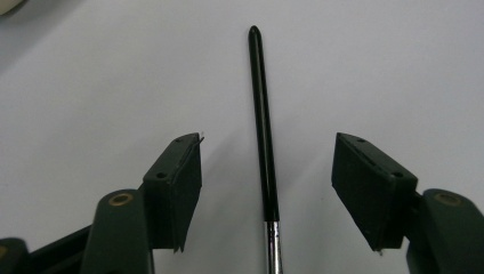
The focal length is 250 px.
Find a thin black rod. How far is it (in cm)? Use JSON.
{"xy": [263, 121], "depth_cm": 12.8}
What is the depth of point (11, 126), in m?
0.131
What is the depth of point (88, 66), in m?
0.136
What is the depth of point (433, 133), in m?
0.129
